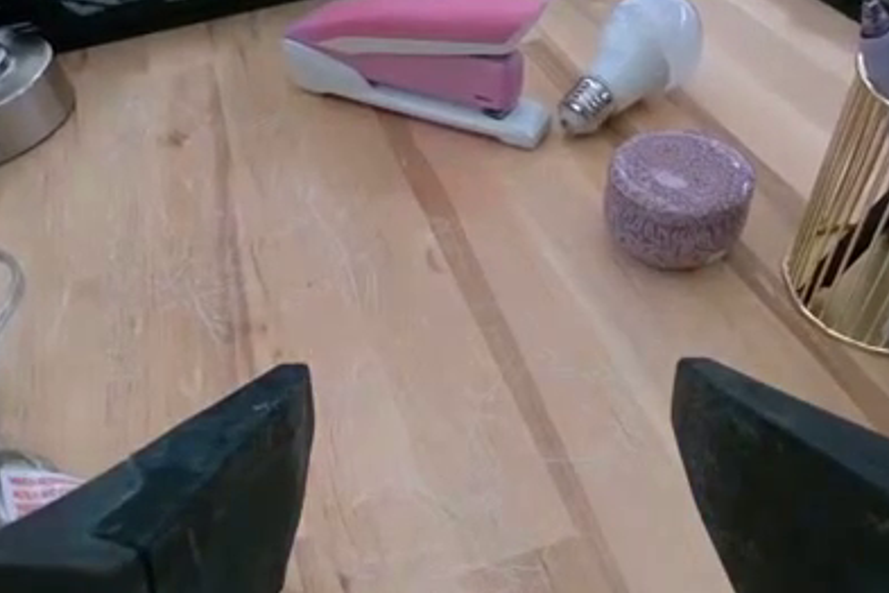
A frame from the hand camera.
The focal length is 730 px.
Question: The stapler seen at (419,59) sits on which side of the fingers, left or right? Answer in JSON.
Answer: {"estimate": "left"}

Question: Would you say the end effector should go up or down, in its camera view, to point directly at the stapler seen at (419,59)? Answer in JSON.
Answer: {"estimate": "up"}

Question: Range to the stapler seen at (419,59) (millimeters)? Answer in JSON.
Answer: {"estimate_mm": 394}

